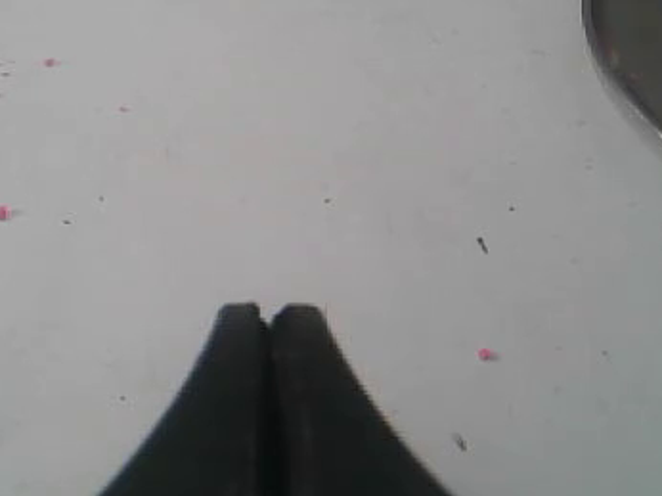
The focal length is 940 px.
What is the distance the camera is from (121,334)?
295 millimetres

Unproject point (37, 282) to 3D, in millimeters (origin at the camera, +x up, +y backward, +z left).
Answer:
(-11, -306, 96)

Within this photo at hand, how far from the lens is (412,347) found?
0.30m

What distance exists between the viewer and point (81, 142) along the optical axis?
0.35 metres

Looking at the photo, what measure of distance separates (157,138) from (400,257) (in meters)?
0.10

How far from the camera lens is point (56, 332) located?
0.29 meters

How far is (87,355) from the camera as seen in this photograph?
11.39 inches

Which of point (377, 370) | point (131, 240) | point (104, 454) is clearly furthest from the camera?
point (131, 240)

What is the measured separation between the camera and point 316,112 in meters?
0.37

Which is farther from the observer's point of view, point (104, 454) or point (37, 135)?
point (37, 135)

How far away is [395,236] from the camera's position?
0.33 m

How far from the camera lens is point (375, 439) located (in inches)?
3.47

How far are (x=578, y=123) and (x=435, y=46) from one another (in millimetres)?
70

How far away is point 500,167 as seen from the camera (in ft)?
1.19

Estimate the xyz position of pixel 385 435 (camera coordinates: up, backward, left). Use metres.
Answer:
(-0.017, -0.090, -0.005)

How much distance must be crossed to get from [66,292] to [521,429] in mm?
146

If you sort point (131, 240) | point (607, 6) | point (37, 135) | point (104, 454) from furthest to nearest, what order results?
point (607, 6)
point (37, 135)
point (131, 240)
point (104, 454)

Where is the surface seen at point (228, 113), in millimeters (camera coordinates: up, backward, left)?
(53, -369, 41)

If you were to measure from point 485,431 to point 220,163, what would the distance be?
13.5 centimetres

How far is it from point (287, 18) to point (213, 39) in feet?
0.12

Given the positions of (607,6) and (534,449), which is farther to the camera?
(607,6)

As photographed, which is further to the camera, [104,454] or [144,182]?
[144,182]

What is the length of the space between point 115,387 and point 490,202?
0.491ft
